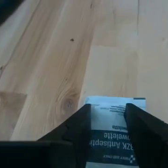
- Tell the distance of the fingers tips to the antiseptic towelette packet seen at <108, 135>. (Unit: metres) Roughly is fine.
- Approx. 0.02 metres
